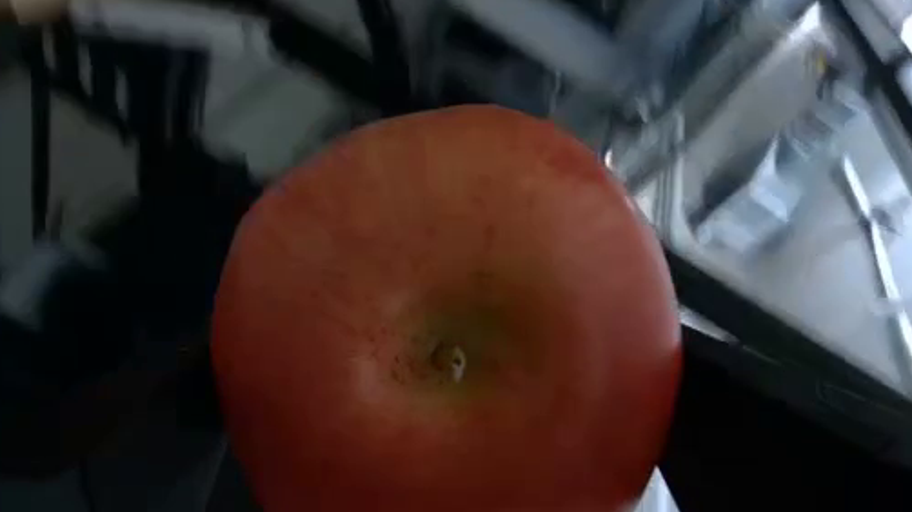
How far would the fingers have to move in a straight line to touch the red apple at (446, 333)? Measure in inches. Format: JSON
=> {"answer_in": 1.1}
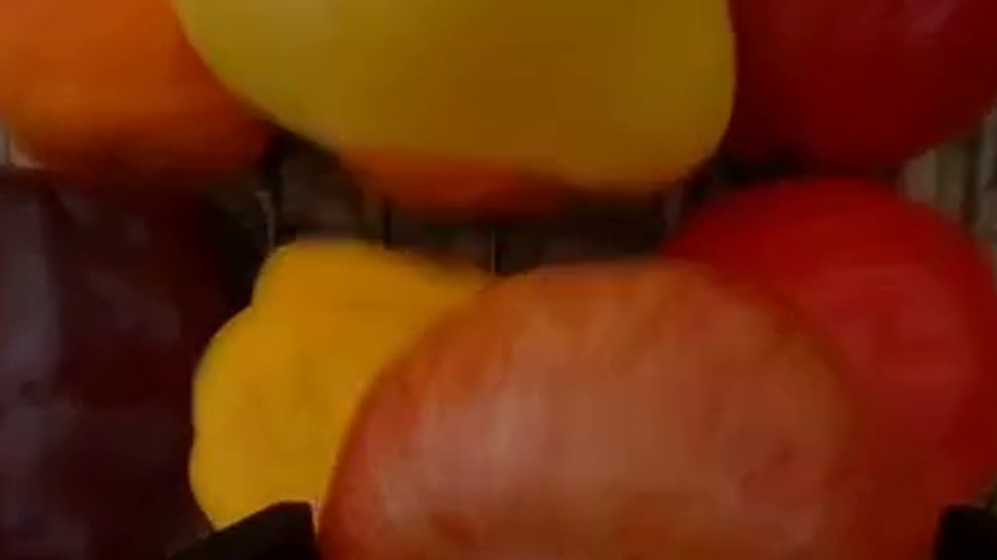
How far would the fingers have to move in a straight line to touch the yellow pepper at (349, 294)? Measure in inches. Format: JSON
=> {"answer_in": 3.0}
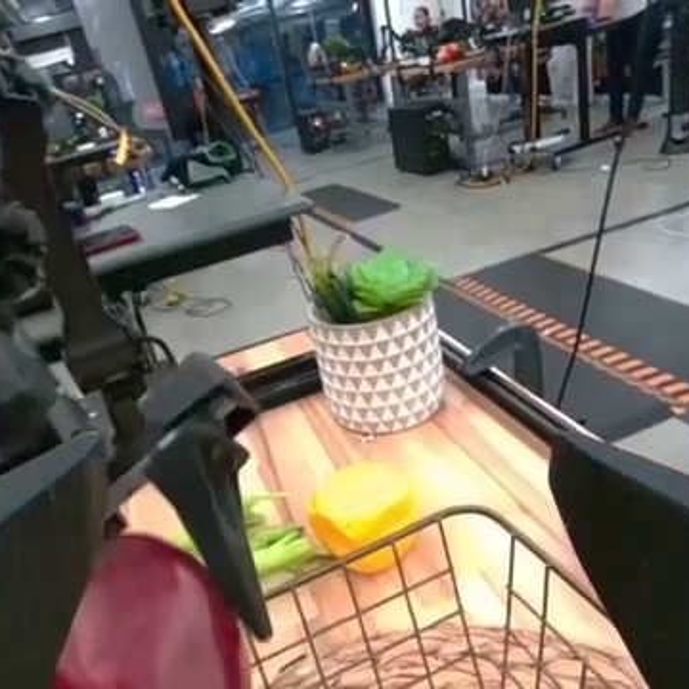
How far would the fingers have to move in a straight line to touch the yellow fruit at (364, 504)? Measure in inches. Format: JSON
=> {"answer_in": 14.6}
